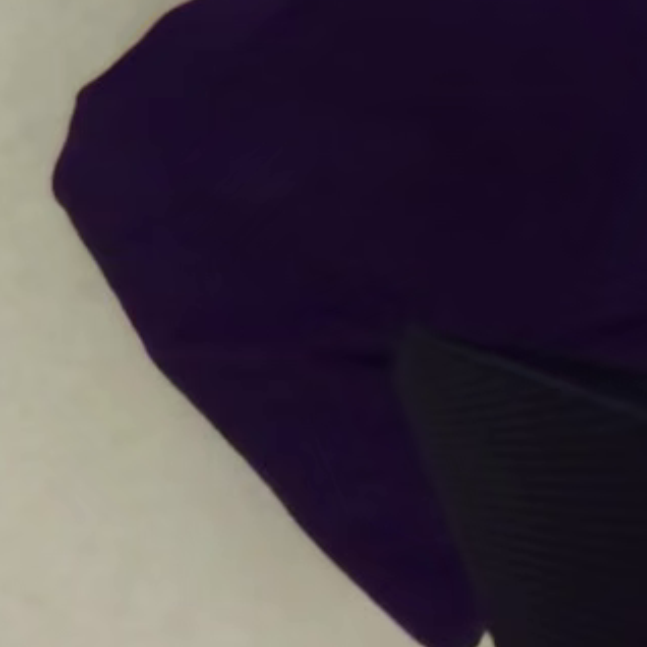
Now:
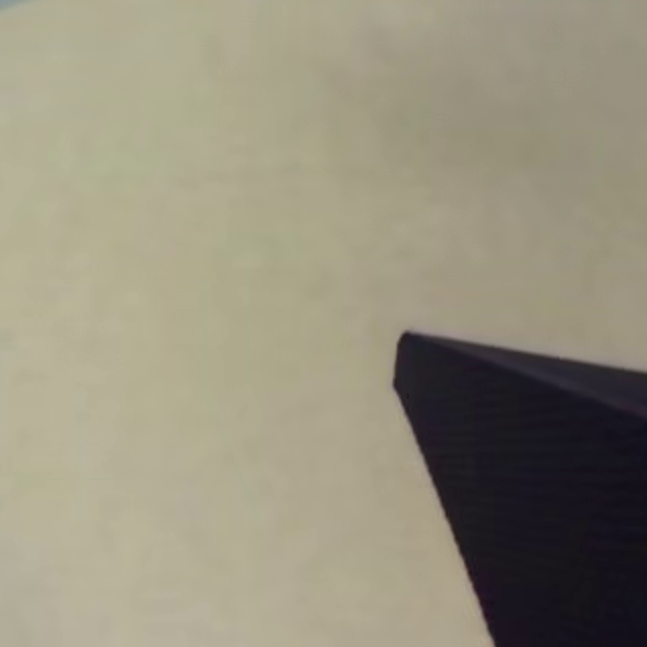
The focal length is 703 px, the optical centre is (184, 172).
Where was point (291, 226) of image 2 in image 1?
[41, 210]
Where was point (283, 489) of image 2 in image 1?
[111, 538]
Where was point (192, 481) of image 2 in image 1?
[10, 543]
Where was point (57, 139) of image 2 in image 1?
out of view
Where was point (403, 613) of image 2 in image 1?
out of view
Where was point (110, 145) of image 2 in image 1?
out of view
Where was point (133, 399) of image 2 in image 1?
out of view
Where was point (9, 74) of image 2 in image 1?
out of view
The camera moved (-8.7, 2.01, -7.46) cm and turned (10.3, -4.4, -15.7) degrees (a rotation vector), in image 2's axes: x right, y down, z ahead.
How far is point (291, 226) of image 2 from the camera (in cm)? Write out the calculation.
Same point in image 1: (41, 210)
Lens distortion: small
With the camera's turn undone = (41, 210) rotated by (-10.3, 4.4, 15.7) degrees = (71, 303)
Shift in x = 71 - 291 = -220 px
Pixels from centre = 71 - 184 = -113 px
Depth = (focal length * move right - pixels from centre * move ahead) / shift = (703 * (-8.7) - (-113) * (-7.46)) / (-220) = (-6116.1 - 842.98) / (-220) = -6959.08 / (-220) = 31.6 cm
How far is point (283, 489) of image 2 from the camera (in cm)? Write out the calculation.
Same point in image 1: (111, 538)
Lens distortion: too large to triangulate
Depth ~ 26.5 cm
